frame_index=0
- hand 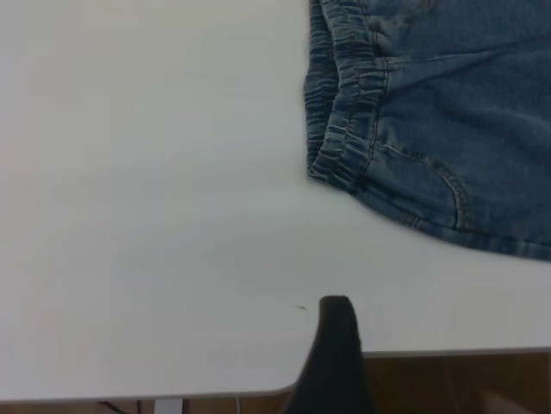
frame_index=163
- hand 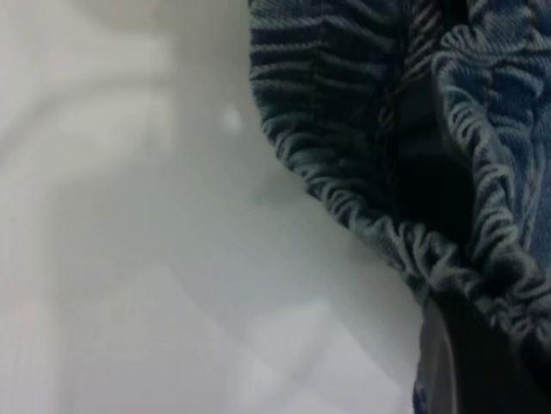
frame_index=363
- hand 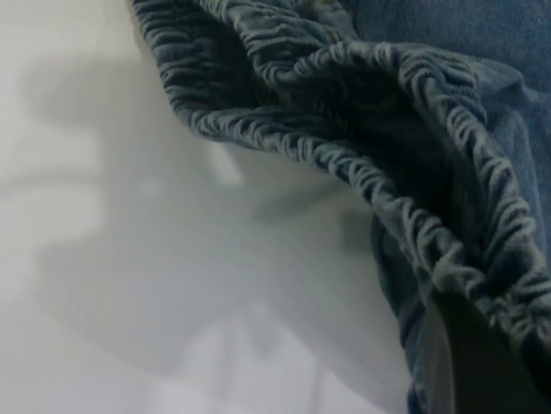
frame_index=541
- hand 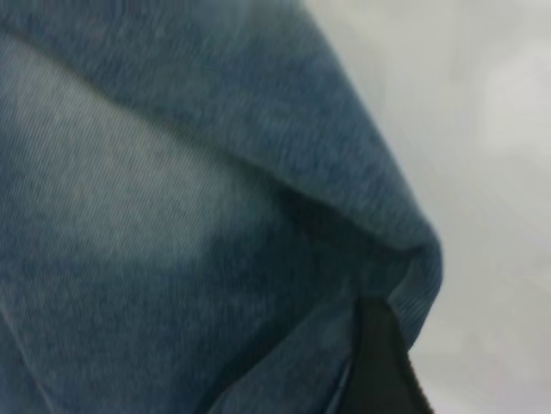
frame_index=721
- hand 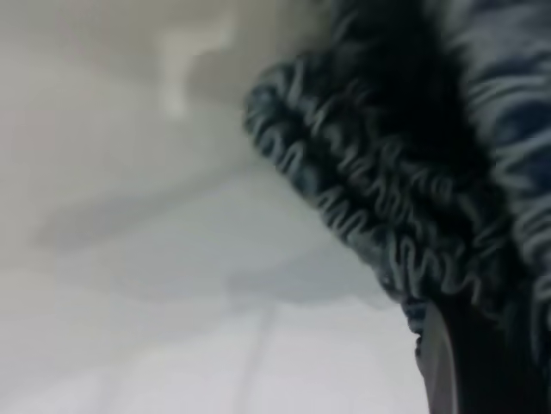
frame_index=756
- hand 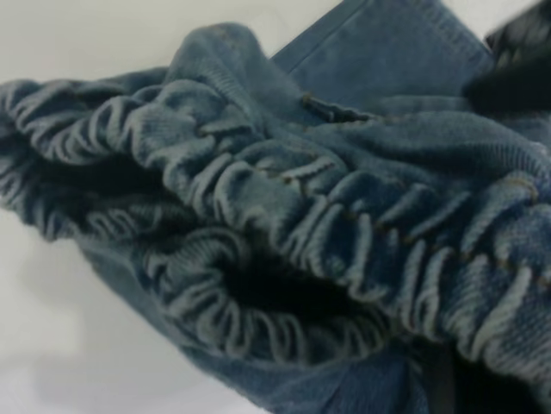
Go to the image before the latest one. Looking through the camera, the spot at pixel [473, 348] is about 4.0 inches away.
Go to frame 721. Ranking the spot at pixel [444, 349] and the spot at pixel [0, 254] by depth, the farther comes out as the spot at pixel [0, 254].
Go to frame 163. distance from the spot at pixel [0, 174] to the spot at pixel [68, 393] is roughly 4.4 inches
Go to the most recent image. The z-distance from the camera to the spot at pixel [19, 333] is 14.3 inches.
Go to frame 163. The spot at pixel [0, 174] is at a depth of 9.6 inches.
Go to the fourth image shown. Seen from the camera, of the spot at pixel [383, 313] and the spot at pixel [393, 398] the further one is the spot at pixel [383, 313].
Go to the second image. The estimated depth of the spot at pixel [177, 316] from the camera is 10.4 inches.
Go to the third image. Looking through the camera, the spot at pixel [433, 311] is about 4.6 inches away.
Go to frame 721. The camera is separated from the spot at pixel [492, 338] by 4.1 inches.
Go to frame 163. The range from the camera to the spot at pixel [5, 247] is 9.8 inches.
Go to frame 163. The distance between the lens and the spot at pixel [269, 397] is 10.8 inches.
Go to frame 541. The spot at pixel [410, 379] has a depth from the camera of 3.5 inches.
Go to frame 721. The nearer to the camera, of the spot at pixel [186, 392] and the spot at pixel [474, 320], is the spot at pixel [474, 320].
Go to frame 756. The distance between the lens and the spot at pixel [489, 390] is 3.4 inches.
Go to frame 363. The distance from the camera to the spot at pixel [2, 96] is 11.6 inches.
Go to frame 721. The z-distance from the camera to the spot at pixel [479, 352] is 3.9 inches.
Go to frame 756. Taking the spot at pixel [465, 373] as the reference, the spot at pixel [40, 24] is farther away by 9.4 inches.
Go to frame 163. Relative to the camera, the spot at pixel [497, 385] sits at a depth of 3.5 inches.
